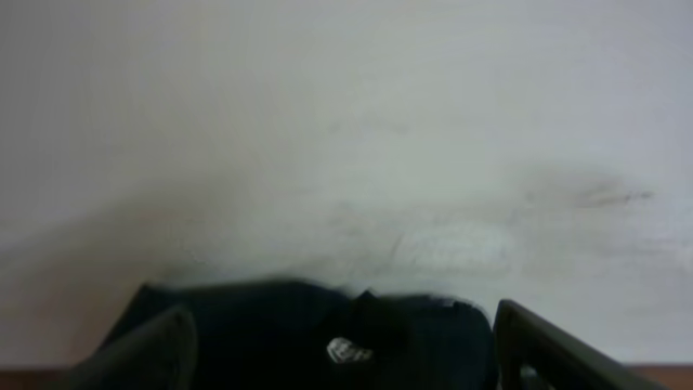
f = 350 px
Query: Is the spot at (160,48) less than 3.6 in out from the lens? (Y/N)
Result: N
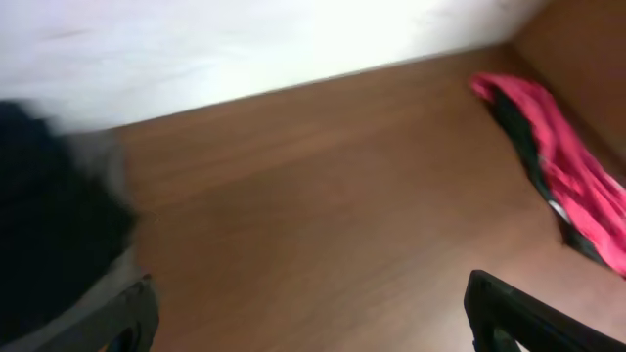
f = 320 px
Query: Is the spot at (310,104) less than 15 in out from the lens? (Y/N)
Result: N
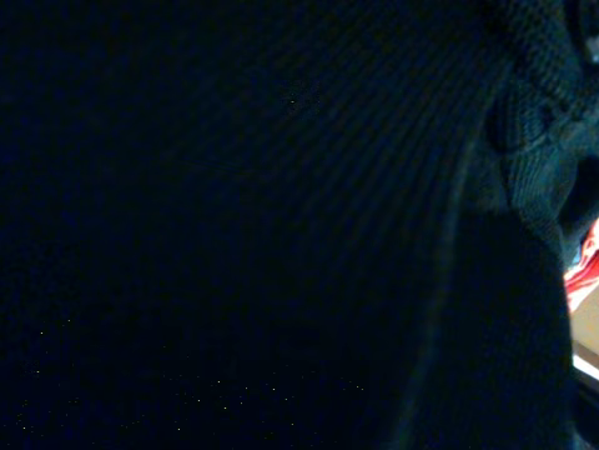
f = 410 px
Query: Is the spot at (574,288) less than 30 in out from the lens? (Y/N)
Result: Y
